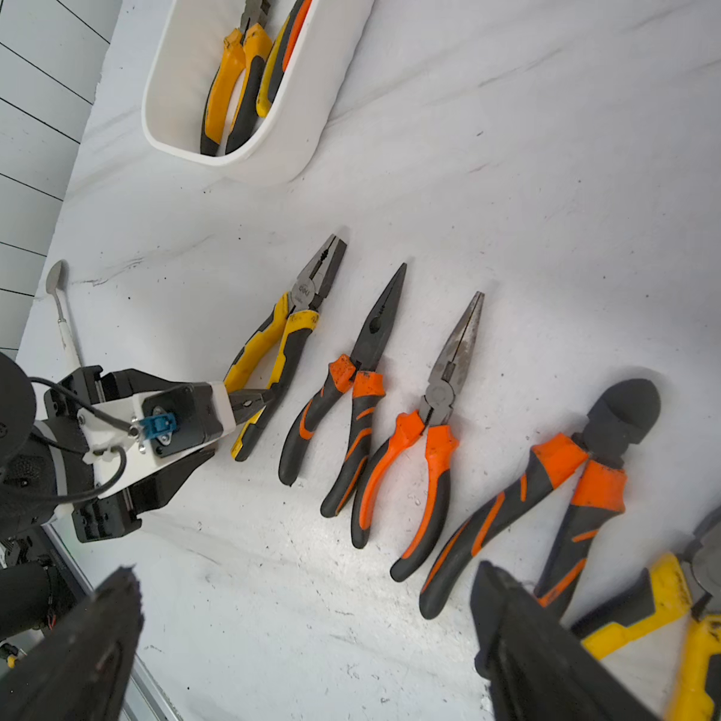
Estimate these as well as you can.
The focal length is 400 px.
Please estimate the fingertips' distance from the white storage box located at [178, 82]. About 403mm from the white storage box located at [178, 82].
